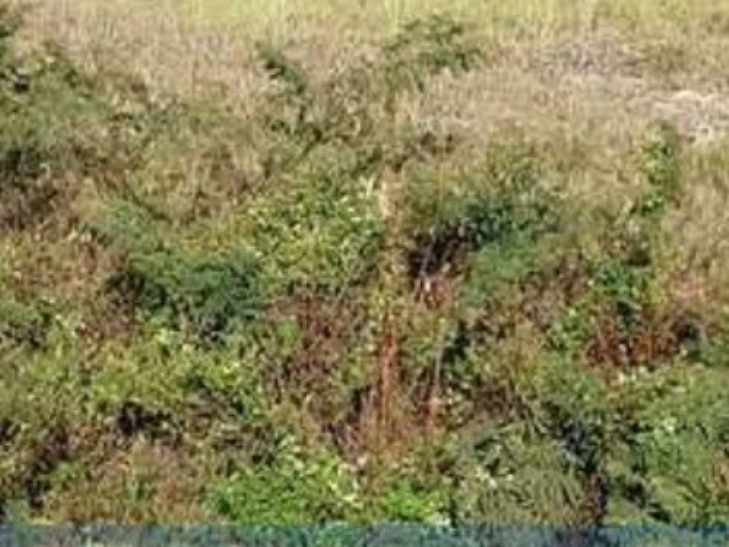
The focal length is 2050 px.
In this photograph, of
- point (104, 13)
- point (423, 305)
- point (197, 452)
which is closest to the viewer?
point (197, 452)

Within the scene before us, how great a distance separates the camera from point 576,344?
269 inches

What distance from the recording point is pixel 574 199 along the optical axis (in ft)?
26.0

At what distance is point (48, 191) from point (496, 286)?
2.28 metres

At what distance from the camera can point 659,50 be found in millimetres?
13823

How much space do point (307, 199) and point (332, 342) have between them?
1.69 ft

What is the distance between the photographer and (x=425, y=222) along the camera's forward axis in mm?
7400

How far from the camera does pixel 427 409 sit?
6.65m

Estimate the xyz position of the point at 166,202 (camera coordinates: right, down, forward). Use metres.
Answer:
(-0.77, -0.28, 8.18)

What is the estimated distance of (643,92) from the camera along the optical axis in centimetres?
1270

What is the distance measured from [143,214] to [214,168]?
5.54 ft

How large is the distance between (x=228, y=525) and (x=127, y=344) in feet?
4.41

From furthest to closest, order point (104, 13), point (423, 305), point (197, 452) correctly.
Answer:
point (104, 13) > point (423, 305) > point (197, 452)

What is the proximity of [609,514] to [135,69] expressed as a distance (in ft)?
29.1

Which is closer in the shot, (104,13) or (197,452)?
(197,452)

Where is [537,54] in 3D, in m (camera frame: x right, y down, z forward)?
(1.18, -1.48, 13.81)

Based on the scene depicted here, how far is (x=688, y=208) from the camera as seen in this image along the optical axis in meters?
9.47

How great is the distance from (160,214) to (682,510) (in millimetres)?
3385

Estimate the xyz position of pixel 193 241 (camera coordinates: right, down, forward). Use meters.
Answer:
(-0.56, -0.11, 6.85)

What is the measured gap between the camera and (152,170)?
8.70m

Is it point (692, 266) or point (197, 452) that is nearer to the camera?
point (197, 452)

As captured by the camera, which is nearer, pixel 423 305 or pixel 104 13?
pixel 423 305

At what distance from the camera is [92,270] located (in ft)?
25.0
